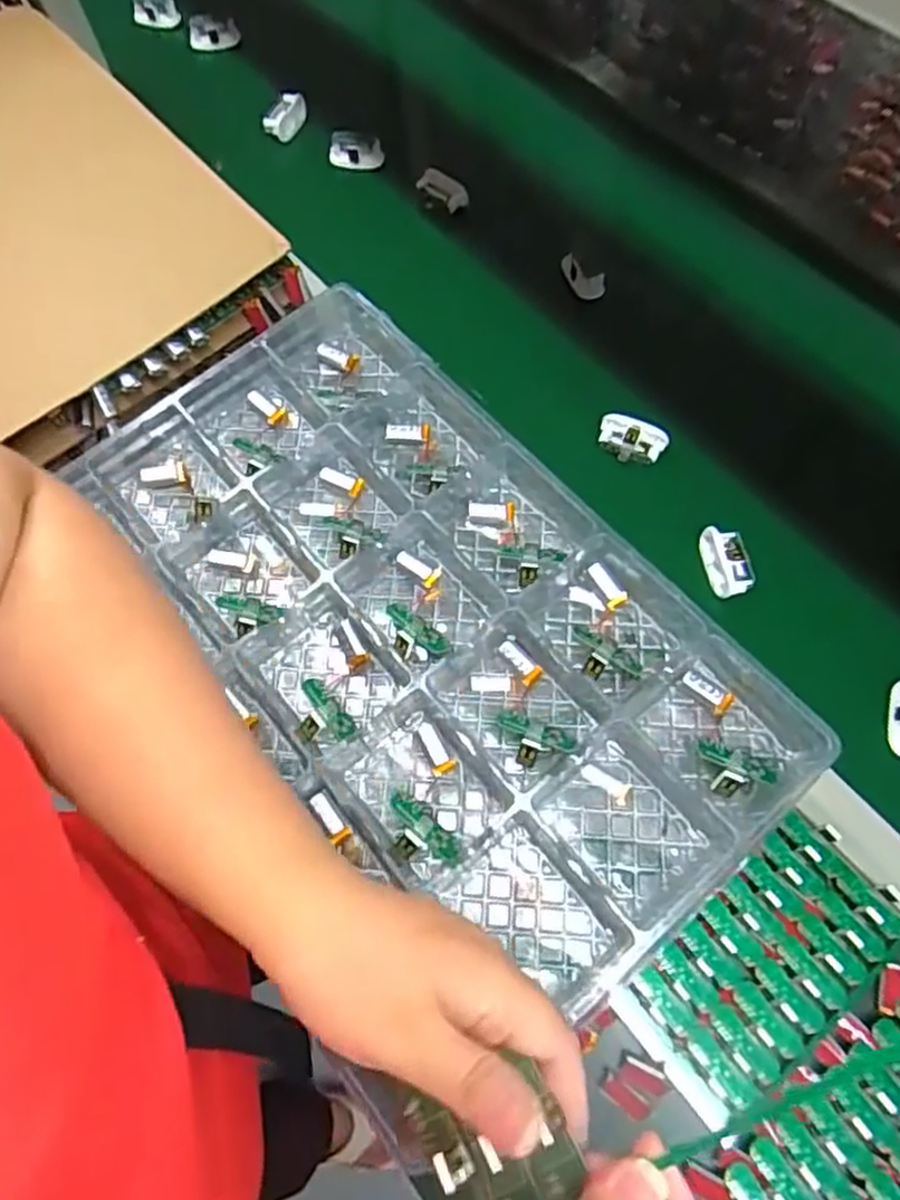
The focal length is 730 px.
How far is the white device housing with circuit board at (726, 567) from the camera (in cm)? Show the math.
Edges: (712, 525), (735, 597)
Real size: about 6.1 cm
Size in pixels = sqrt((735 - 712)^2 + (597 - 525)^2) = 76 px
Distance from the camera = focal length * real size / size in pixels = 730 * 6.1 / 76 = 58.6 cm
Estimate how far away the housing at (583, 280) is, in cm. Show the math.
Edges: (560, 264), (605, 292)
Real size: about 5.2 cm
Size in pixels = sqrt((605 - 560)^2 + (292 - 264)^2) = 53 px
Distance from the camera = focal length * real size / size in pixels = 730 * 5.2 / 53 = 71.6 cm
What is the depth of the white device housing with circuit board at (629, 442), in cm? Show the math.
Edges: (598, 428), (667, 449)
Real size: about 6.2 cm
Size in pixels = sqrt((667 - 598)^2 + (449 - 428)^2) = 72 px
Distance from the camera = focal length * real size / size in pixels = 730 * 6.2 / 72 = 62.9 cm
